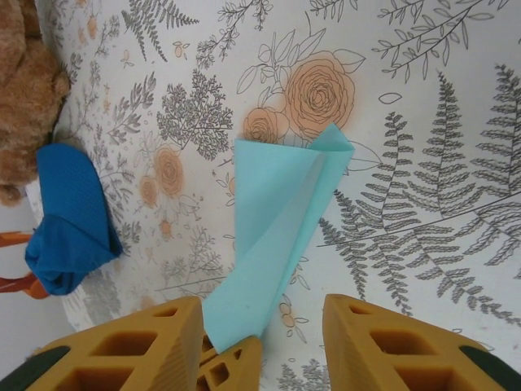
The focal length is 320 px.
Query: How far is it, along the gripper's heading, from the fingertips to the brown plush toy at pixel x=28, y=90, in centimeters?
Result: The brown plush toy at pixel x=28, y=90: 27 cm.
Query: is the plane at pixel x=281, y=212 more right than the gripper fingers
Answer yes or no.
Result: yes
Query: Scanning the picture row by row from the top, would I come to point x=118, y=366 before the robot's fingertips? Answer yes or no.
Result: No.
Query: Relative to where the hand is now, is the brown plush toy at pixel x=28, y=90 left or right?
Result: I'd say left.
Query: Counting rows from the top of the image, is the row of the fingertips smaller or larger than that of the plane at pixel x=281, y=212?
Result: The row number is larger for the fingertips.
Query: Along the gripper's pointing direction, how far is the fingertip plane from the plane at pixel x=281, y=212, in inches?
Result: 3 in or so.
